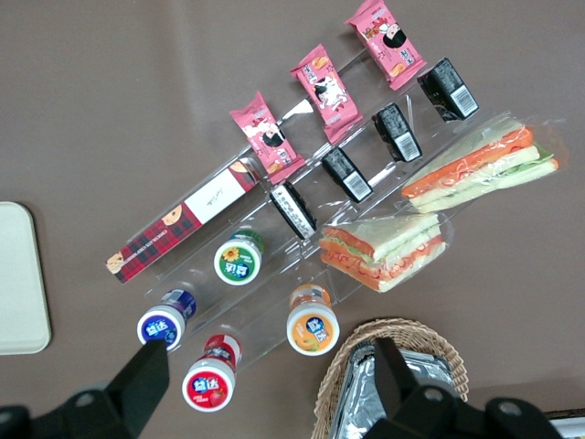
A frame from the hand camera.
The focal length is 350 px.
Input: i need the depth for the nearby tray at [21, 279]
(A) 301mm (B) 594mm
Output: B
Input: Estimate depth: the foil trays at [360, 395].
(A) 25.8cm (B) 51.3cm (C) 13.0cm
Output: B
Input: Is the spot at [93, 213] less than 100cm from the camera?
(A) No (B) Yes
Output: B
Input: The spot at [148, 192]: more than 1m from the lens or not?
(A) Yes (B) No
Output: B
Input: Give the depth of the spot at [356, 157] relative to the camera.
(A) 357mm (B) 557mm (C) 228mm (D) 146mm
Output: B
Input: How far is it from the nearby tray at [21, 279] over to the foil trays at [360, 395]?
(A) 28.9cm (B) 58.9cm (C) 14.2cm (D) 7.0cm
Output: B
